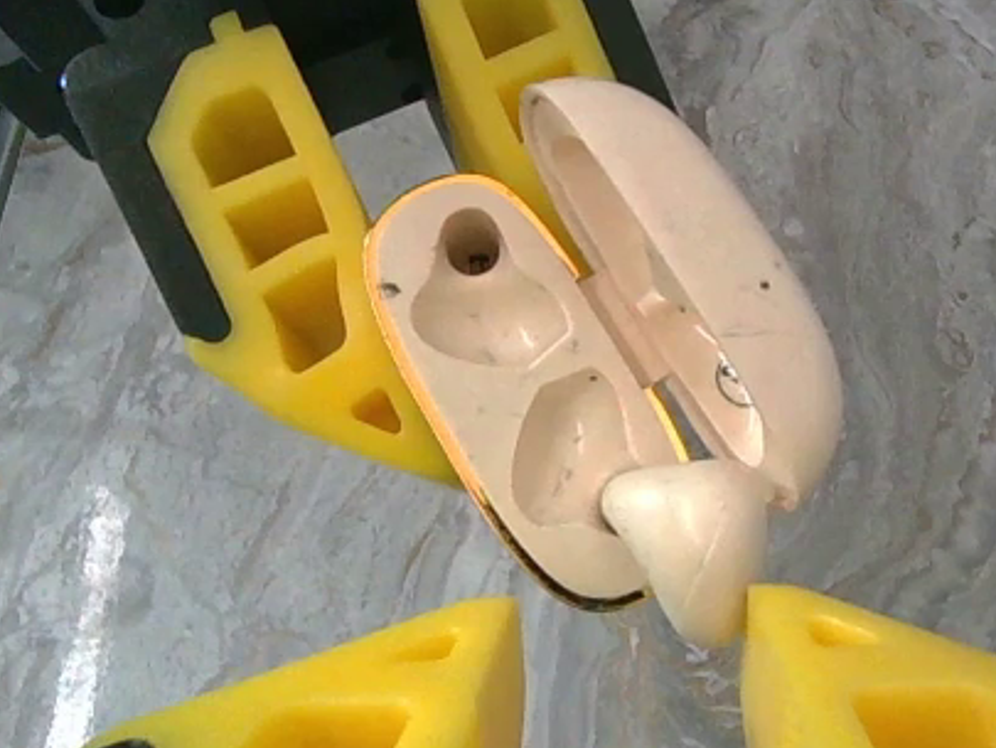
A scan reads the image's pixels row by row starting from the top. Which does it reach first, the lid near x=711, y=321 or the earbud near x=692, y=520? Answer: The lid
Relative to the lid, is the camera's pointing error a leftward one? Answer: Yes
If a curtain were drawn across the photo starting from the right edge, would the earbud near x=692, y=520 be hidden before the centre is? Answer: Yes
